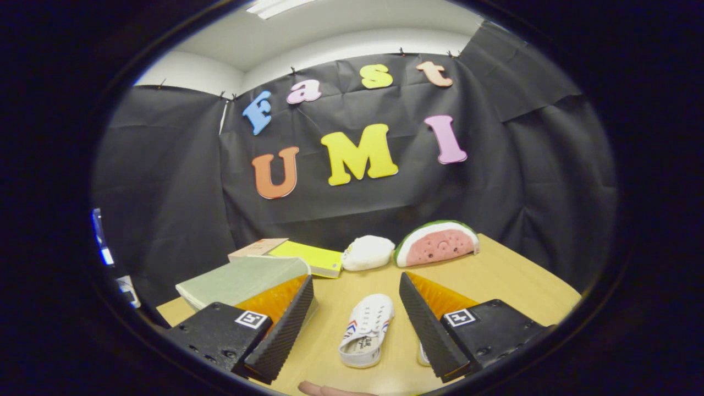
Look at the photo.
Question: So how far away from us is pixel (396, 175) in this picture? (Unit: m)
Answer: 0.812 m

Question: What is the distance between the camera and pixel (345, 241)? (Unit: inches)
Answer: 33.1 in

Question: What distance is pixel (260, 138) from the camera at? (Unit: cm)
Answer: 87.0 cm

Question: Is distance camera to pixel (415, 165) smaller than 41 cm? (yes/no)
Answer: no

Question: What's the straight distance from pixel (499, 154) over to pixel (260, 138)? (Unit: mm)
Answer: 1396 mm

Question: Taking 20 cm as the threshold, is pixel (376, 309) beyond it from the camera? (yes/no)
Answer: yes

